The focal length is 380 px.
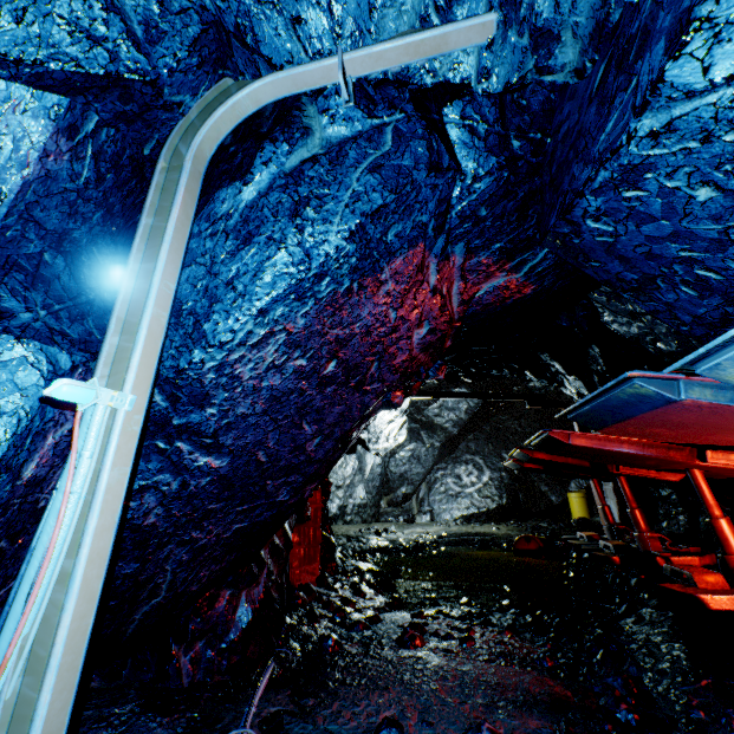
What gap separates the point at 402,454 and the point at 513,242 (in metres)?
15.2

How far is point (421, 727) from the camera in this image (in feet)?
8.72

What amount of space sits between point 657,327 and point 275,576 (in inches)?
179

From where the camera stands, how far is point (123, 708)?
9.10 ft

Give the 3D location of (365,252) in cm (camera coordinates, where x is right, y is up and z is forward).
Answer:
(-1, 65, 213)

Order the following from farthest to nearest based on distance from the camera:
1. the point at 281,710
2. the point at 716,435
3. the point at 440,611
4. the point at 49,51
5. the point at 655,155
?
the point at 440,611, the point at 716,435, the point at 281,710, the point at 49,51, the point at 655,155

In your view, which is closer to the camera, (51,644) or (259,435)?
(51,644)

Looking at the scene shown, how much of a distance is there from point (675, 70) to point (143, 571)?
3.61 meters

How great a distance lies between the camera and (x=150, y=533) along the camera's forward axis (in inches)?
97.8

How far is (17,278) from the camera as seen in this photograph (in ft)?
5.89

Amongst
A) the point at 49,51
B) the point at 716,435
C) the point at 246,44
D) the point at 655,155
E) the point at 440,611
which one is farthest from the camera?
the point at 440,611

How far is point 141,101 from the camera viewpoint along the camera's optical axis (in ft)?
5.94

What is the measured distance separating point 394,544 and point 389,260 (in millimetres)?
11189

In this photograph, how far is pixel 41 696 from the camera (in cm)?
125

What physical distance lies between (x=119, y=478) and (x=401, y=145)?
210 centimetres

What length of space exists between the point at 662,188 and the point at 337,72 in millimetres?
1607

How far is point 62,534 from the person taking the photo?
4.64 ft

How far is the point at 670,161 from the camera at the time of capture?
4.14 ft

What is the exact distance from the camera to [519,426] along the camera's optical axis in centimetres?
1739

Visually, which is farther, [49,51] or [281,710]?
[281,710]

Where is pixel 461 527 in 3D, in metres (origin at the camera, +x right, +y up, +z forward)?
(3.45, -5.88, 13.87)

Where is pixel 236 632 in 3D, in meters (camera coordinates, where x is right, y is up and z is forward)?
(-1.14, -2.34, 3.36)

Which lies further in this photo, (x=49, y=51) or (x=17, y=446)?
(x=17, y=446)
